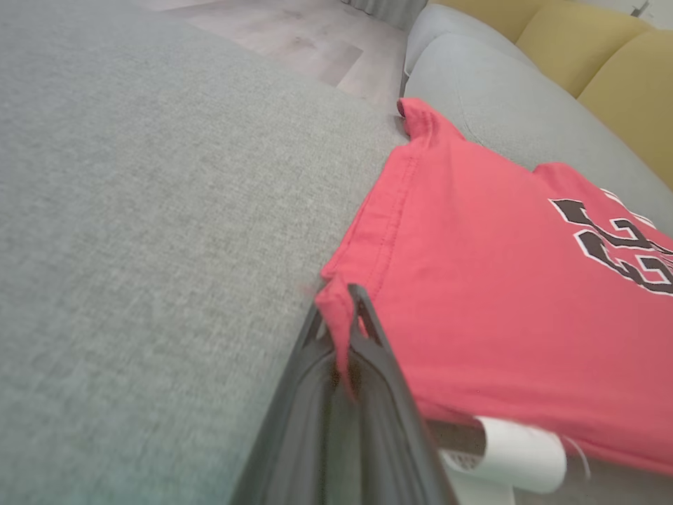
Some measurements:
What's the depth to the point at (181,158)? 14.4 centimeters
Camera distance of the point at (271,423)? 6.1 centimeters
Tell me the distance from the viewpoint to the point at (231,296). 10.7 centimeters
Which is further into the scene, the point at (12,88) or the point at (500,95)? the point at (500,95)
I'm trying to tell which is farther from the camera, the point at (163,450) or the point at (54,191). the point at (54,191)
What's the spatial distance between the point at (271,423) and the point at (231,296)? 5.4 centimeters
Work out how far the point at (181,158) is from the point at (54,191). 4.7 centimeters
